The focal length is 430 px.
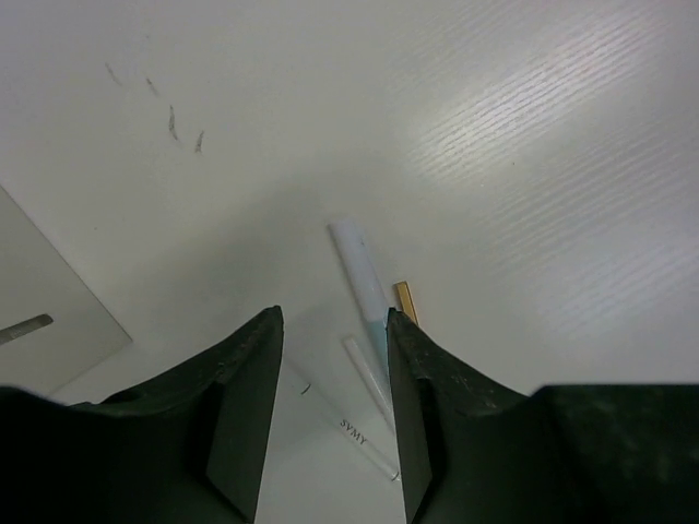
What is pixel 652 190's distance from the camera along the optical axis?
21.0 cm

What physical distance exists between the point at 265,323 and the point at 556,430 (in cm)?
10.2

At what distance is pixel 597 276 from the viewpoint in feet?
0.722

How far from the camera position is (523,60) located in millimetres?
204

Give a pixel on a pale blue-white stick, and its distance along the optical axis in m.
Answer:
(358,262), 0.229 m

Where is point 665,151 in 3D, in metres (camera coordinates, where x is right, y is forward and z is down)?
(0.152, 0.206, -0.054)

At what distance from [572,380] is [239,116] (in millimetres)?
227

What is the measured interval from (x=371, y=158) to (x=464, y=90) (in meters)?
0.056

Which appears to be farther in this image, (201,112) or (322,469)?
(322,469)

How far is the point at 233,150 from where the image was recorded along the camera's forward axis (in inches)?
8.82

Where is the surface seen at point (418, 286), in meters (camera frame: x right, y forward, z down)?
(0.035, 0.228, 0.013)

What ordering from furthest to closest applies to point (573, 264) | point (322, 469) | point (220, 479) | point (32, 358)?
point (322, 469) → point (573, 264) → point (32, 358) → point (220, 479)

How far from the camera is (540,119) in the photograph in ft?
0.683

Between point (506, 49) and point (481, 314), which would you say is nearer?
point (506, 49)

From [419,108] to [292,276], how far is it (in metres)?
0.110

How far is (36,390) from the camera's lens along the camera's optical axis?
7.27 inches

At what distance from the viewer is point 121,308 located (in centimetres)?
24.7

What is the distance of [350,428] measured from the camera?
9.79 inches

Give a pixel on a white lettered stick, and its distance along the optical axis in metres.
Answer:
(355, 431), 0.249 metres
